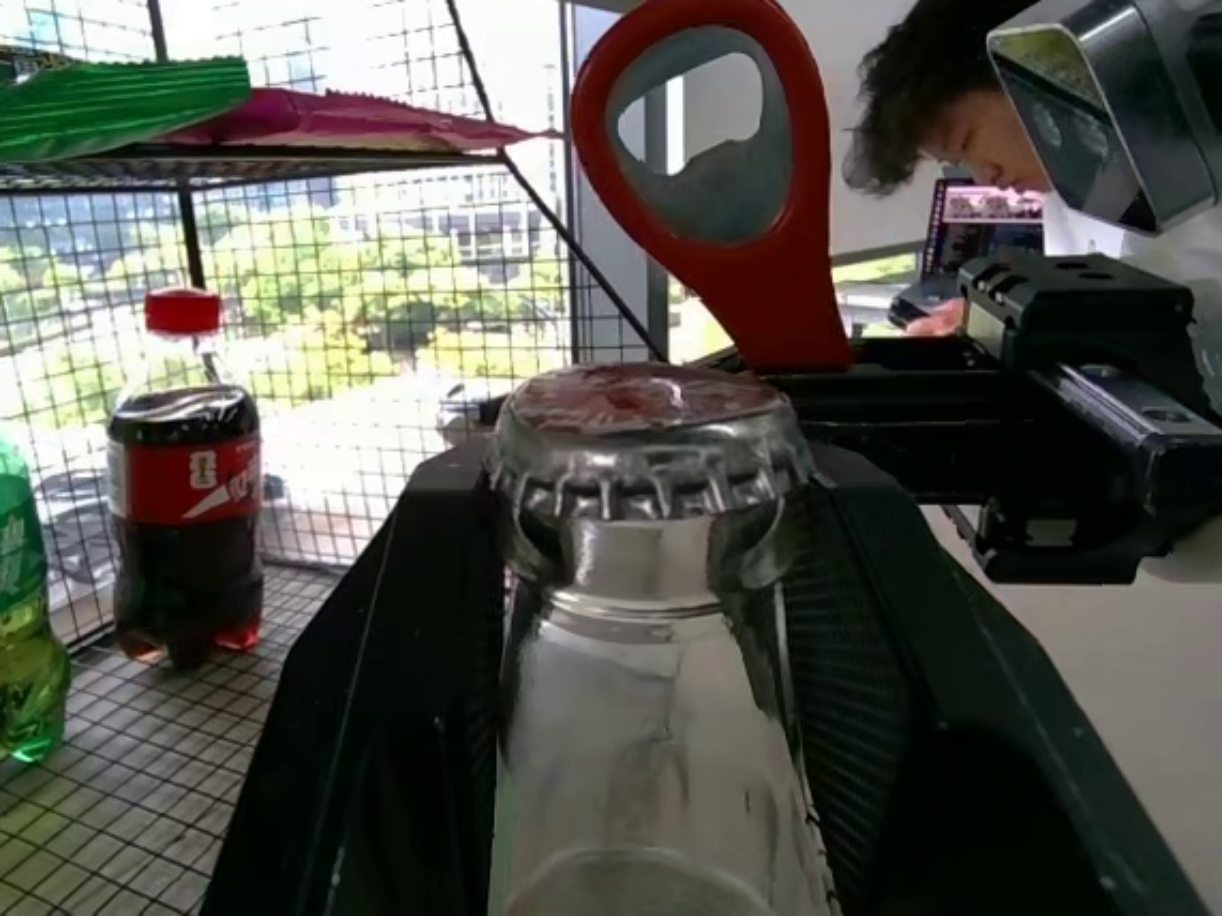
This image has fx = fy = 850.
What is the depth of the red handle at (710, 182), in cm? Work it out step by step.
Actual size ≈ 3.1 cm
Edge pixels: (597, 193), (830, 171)
Size in pixels = √((830 - 597)² + (193 - 171)²) = 234 px
Depth = focal length × actual size / size in pixels = 850 × 3.1 / 234 = 11.3 cm
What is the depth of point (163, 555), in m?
0.349
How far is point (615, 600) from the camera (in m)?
0.078
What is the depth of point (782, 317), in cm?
12.6
